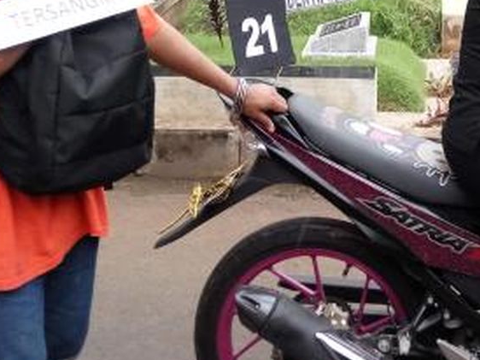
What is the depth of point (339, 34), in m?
5.82
